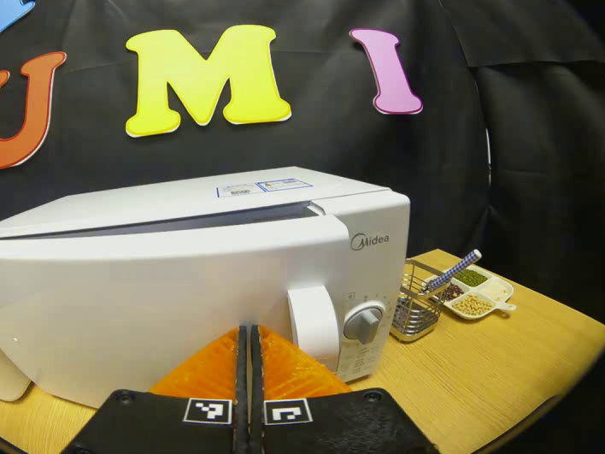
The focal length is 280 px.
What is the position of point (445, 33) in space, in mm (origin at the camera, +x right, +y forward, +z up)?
(491, 557, 652)

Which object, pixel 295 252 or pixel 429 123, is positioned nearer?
pixel 295 252

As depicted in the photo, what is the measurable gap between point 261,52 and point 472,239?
2.611ft

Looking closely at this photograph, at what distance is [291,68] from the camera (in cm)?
49.7

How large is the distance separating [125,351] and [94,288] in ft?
0.180

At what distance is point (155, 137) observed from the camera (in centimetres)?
43.1

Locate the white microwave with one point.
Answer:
(190, 198)

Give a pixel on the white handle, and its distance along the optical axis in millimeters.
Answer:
(314, 326), 131 millimeters

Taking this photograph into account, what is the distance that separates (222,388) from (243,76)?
1.880 ft

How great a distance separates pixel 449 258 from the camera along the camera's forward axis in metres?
0.528

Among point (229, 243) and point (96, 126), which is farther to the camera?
point (96, 126)

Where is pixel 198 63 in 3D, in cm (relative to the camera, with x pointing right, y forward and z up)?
(-19.6, 42.8, 37.3)

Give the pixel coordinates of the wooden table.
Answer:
(482,374)

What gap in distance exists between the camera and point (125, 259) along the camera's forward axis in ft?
0.371

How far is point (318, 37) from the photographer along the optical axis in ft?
1.635

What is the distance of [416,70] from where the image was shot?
58.6 cm

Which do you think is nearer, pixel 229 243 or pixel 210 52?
pixel 229 243

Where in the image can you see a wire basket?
(418,303)

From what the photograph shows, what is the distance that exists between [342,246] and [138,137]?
466 mm

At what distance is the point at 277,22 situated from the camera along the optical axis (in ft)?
1.520

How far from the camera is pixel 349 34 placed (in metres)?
0.517
